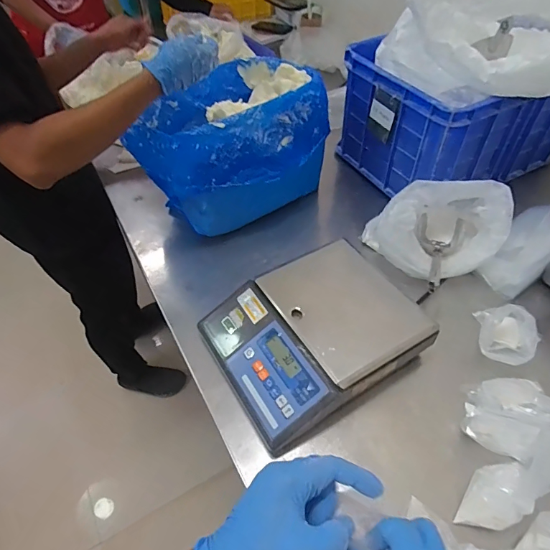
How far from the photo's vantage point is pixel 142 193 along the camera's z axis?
3.245 feet

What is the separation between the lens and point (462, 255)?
0.788 meters

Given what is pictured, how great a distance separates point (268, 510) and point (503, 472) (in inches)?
14.73

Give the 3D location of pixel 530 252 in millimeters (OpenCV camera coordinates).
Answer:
(507, -45, 792)

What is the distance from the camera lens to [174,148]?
0.687 m

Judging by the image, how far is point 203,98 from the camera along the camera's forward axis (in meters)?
0.895

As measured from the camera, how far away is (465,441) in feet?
1.969

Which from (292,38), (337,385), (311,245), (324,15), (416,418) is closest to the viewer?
(337,385)

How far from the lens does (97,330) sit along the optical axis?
1.294 meters

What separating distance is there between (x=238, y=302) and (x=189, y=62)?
1.287ft

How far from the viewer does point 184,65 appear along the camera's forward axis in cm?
62.4

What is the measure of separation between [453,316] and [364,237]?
0.248m

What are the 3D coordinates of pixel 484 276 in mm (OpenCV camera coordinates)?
(410, 2, 784)

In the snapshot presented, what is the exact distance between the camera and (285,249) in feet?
2.885

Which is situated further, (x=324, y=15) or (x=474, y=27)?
(x=324, y=15)

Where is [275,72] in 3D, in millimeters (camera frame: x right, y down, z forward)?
(1, -461, 909)

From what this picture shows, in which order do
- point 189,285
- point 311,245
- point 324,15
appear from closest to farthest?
point 189,285 < point 311,245 < point 324,15

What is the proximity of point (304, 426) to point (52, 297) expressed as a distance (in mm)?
1585

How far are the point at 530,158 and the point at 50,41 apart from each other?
4.409 feet

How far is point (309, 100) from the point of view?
0.795 m

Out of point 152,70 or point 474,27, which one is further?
point 474,27

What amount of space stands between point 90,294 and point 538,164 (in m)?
1.307

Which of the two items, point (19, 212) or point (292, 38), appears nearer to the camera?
point (19, 212)
